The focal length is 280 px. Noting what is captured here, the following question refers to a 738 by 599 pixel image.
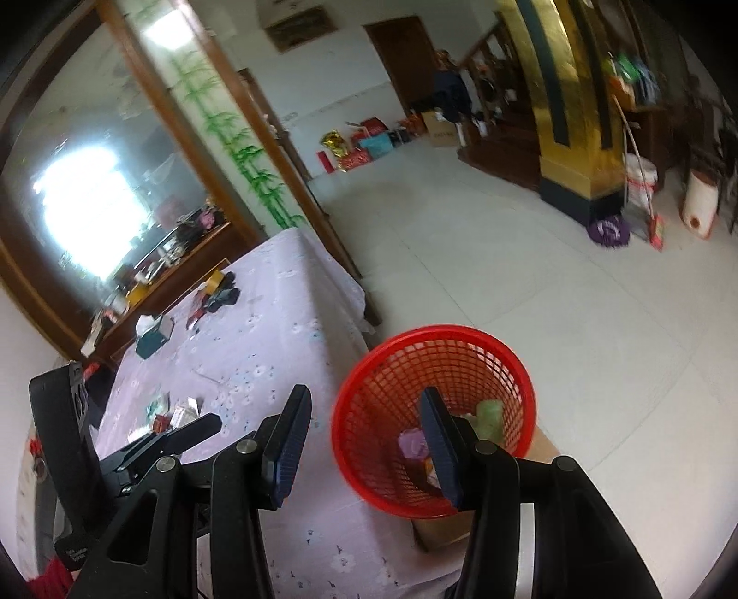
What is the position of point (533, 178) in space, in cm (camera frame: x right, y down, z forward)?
(127.8, -106.1, 166.2)

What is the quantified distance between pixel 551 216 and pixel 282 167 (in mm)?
1621

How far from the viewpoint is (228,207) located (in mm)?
904

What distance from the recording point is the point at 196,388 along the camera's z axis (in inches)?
19.45

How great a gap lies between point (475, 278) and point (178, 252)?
140.3 centimetres

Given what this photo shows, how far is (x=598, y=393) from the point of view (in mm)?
775

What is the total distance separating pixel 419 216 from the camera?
2.049m

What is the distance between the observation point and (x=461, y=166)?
2.369 m

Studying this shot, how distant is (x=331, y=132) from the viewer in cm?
355.5

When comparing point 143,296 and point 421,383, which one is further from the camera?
point 143,296

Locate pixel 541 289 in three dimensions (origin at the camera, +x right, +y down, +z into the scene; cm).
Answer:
(86.9, -14.2, 118.4)

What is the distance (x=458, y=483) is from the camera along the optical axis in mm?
66

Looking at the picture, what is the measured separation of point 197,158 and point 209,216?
0.809ft

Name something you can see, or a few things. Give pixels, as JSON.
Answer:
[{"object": "glass panel", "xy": [83, 203]}]

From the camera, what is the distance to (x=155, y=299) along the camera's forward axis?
3.153 feet

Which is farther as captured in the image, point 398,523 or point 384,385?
point 384,385

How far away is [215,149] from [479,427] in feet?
3.933

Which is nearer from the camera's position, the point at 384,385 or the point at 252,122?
the point at 384,385
